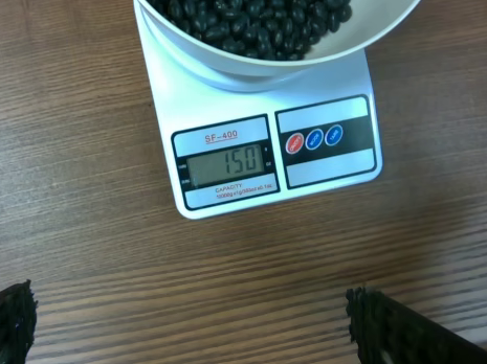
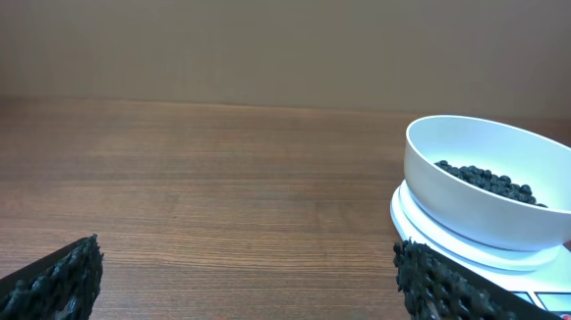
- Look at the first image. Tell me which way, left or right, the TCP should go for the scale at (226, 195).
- Right
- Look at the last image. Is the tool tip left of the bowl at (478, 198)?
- Yes
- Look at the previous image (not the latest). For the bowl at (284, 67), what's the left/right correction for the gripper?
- Right: 3.8 cm
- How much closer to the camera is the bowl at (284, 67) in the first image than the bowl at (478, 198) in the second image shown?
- 9.3 cm
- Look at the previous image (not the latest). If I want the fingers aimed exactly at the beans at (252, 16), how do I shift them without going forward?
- Right: 3.1 cm / up: 7.4 cm
